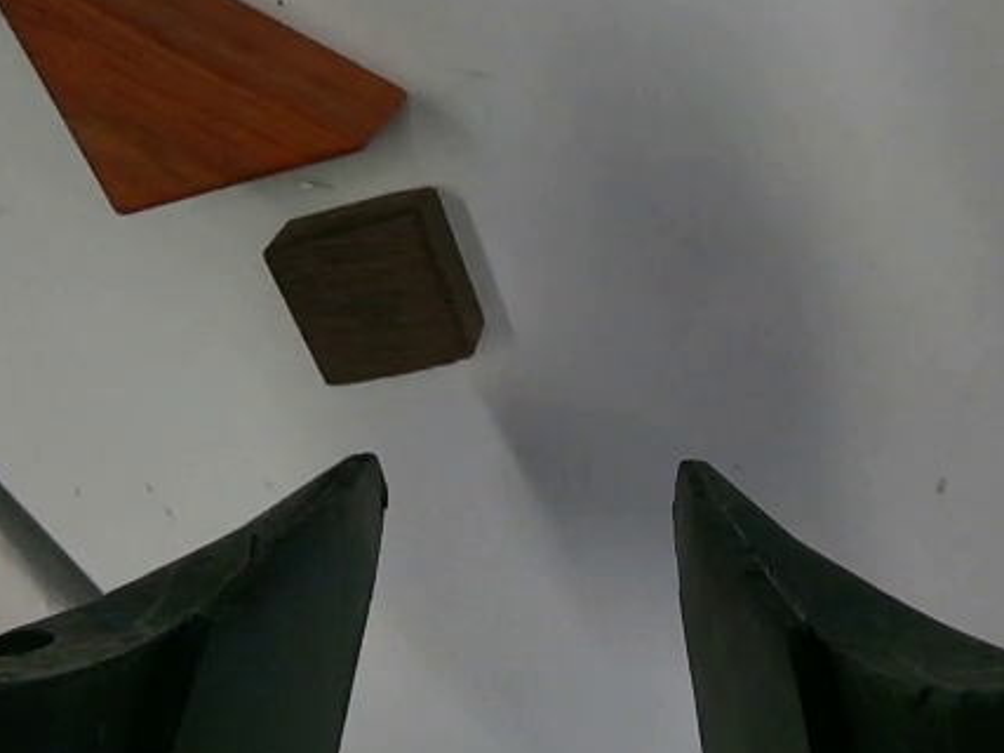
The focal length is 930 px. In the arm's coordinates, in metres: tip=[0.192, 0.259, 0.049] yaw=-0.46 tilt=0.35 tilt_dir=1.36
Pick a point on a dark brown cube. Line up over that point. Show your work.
Dark brown cube: at (375, 288)
Going straight down, the gripper lands at: (549, 362)
Offset right in the image ≈ -0.029 m
Offset up in the image ≈ 0.021 m
Image right, in the arm's axes = (cos(yaw), sin(yaw)) = (cos(-0.46), sin(-0.46)) = (0.896, -0.444)
Image up, in the arm's axes = (-sin(yaw), cos(yaw)) = (0.444, 0.896)
Move = offset right * image right + offset up * image up = -0.029 * (0.896, -0.444) + 0.021 * (0.444, 0.896) = (-0.017, 0.032) m
Target = tip + move = (0.192, 0.259) + (-0.017, 0.032) = (0.175, 0.291) m
Length of the move = sqrt((-0.017)^2 + 0.032^2) = 0.036 m
Lined up before moving (within 0.02 m)? 0.036 >= 0.02, so no
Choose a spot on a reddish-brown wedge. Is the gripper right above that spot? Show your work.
Reddish-brown wedge: at (175, 52)
Going straight down, the gripper lands at: (549, 362)
Offset right in the image ≈ -0.050 m
Offset up in the image ≈ 0.065 m
Image right, in the arm's axes = (cos(yaw), sin(yaw)) = (cos(-0.46), sin(-0.46)) = (0.896, -0.444)
Image up, in the arm's axes = (-sin(yaw), cos(yaw)) = (0.444, 0.896)
Move = offset right * image right + offset up * image up = -0.050 * (0.896, -0.444) + 0.065 * (0.444, 0.896) = (-0.016, 0.080) m
Target = tip + move = (0.192, 0.259) + (-0.016, 0.080) = (0.176, 0.339) m
Length of the move = sqrt((-0.016)^2 + 0.080^2) = 0.082 m
Lined up (within 0.02 m)? 0.082 >= 0.02, so no
